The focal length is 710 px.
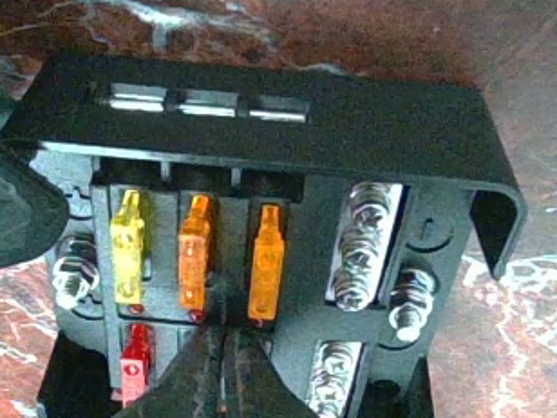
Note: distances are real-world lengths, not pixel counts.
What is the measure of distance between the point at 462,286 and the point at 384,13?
2.76 inches

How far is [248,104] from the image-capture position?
0.123 meters

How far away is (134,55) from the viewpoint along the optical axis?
0.444 feet

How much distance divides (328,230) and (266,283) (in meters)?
0.014

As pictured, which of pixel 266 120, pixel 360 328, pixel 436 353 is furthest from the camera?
pixel 436 353

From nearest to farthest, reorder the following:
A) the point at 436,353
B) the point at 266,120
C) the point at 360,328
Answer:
the point at 266,120 < the point at 360,328 < the point at 436,353

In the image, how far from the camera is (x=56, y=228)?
0.392 feet

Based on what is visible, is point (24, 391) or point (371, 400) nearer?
point (371, 400)

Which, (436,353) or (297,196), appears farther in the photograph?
(436,353)

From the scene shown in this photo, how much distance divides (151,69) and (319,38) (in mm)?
31

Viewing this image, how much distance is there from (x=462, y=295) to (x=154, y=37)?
92 mm

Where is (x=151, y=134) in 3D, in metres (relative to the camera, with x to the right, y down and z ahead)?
(-0.020, -0.012, 0.113)

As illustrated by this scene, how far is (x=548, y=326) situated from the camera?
0.575 ft

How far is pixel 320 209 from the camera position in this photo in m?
0.124

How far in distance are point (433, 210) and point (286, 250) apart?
28 mm

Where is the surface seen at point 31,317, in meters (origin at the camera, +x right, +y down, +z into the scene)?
(-0.065, 0.029, 0.182)

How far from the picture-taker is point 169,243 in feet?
0.429

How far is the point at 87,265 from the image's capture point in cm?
14.2

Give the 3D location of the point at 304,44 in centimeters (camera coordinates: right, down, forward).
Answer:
(0.5, -3.0, 13.3)

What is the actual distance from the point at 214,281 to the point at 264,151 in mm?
34

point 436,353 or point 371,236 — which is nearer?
point 371,236

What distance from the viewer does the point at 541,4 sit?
0.417ft

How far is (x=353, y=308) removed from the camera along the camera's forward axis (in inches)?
5.33
